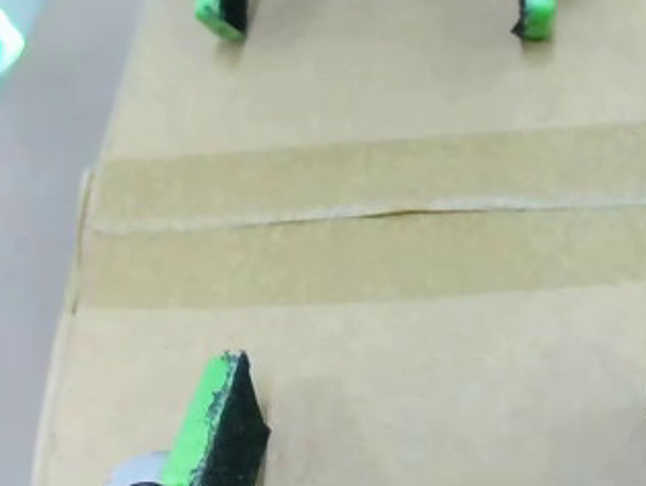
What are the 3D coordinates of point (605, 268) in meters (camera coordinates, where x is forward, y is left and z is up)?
(0.165, -0.065, -0.007)

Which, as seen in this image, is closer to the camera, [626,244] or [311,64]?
[626,244]

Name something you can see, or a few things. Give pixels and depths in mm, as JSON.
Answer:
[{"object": "box", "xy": [591, 194], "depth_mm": 176}]

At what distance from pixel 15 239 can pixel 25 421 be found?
95 mm

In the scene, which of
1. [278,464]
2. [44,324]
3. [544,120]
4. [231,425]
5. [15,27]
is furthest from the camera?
[15,27]

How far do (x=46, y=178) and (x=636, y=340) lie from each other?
1.003ft

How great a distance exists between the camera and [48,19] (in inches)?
17.19

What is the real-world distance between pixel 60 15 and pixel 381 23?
0.290 m

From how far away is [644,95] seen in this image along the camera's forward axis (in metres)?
0.187

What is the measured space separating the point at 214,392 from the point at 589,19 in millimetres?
154

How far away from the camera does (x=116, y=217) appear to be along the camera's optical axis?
20.4cm

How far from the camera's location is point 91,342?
185 mm

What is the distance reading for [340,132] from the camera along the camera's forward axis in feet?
0.666

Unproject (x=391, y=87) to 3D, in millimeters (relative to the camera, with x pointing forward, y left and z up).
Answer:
(207, -19, 43)

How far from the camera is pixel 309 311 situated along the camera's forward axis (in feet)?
0.579

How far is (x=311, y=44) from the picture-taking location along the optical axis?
0.733 feet

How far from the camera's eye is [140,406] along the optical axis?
17.3 cm

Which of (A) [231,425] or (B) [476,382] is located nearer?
(A) [231,425]
